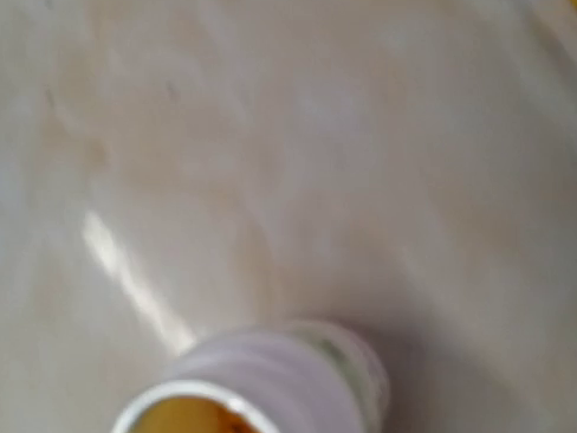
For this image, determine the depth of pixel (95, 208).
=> 4.6 inches
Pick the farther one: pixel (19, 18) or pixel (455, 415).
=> pixel (19, 18)
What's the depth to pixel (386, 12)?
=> 4.3 inches
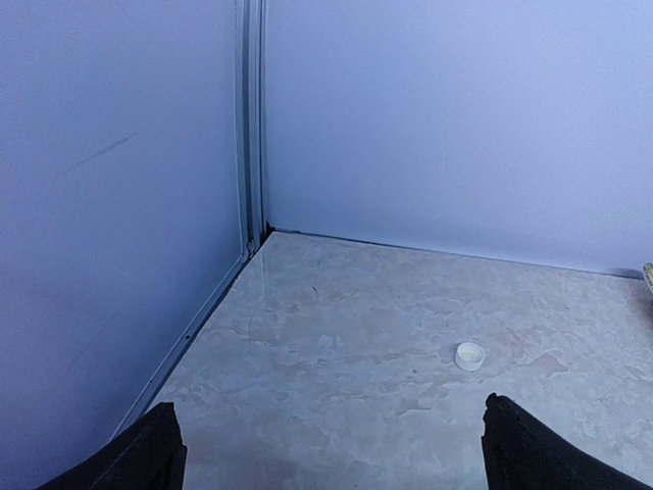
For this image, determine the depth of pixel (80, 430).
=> 8.0 inches
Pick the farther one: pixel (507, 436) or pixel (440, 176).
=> pixel (440, 176)
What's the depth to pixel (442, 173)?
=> 17.8 inches
